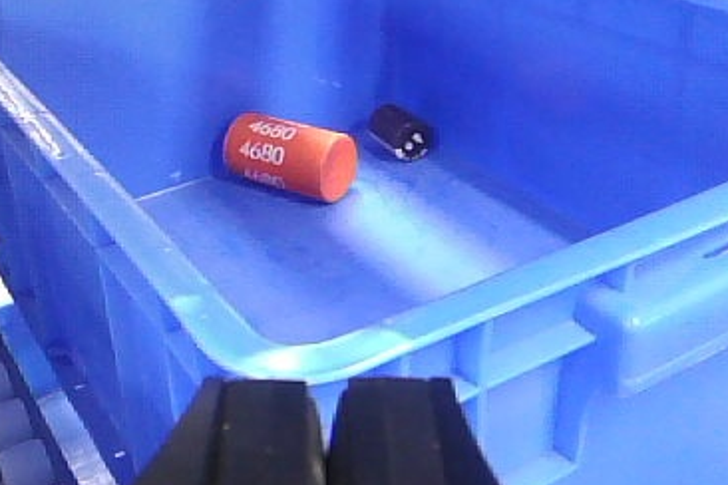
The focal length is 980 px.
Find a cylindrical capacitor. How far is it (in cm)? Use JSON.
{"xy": [285, 156], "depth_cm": 63.1}
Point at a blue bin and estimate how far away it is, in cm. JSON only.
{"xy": [653, 245], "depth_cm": 27.7}
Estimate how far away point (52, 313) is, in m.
0.469
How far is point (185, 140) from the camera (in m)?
0.647
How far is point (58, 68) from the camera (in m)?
0.583
